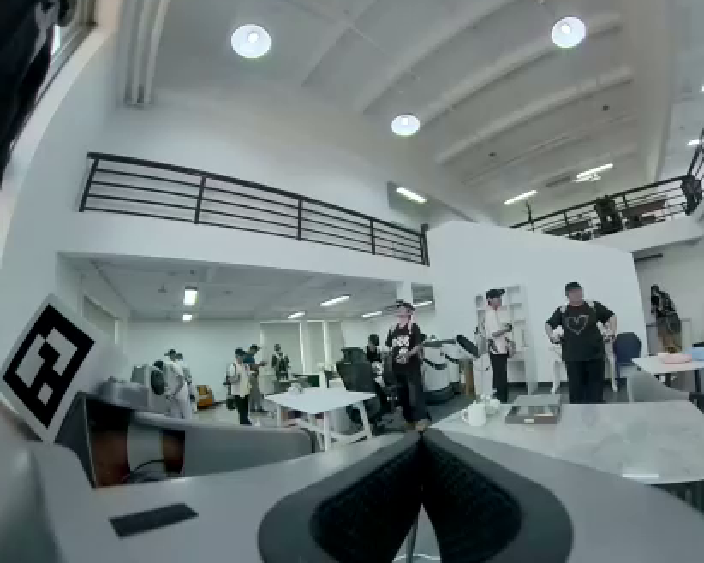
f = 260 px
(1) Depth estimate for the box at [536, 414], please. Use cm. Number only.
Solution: 87.1
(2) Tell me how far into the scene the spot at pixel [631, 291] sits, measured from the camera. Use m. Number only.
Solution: 2.506
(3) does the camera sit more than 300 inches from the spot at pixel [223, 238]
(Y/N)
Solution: N.
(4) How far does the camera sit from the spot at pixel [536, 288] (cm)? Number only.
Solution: 374.2
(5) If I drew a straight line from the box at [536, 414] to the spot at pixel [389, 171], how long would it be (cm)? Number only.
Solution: 603.4
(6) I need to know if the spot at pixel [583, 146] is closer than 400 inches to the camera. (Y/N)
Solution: Y.
